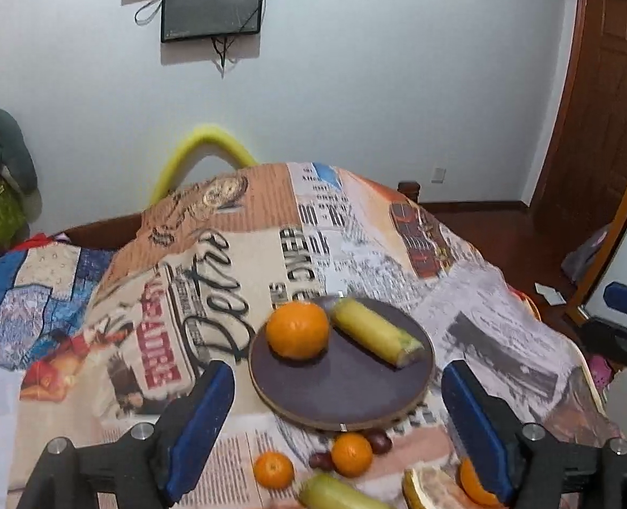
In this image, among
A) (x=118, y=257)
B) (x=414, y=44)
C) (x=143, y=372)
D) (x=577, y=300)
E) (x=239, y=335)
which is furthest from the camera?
(x=414, y=44)

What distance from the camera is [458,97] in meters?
1.502

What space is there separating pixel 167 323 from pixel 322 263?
0.821 ft

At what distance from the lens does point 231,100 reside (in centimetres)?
126.2

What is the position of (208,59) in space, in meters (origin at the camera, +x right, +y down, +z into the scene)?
(-0.440, -0.802, 1.129)

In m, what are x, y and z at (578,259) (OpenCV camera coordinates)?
(1.425, -0.006, 1.357)

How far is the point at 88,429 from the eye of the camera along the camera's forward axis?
239 millimetres

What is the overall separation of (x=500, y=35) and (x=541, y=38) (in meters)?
0.382

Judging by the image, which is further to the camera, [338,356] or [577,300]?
[577,300]

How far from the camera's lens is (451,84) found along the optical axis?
144.9 centimetres

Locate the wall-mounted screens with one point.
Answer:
[213, 5]

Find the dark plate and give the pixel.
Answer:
(339,389)

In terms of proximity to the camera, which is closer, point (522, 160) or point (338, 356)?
point (338, 356)

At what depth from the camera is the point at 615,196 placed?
4.211ft

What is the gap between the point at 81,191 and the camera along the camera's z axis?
1.243 m

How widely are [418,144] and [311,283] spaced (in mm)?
1437

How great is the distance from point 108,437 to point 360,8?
5.228ft

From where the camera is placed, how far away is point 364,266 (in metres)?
0.504

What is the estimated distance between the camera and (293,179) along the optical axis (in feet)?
2.192
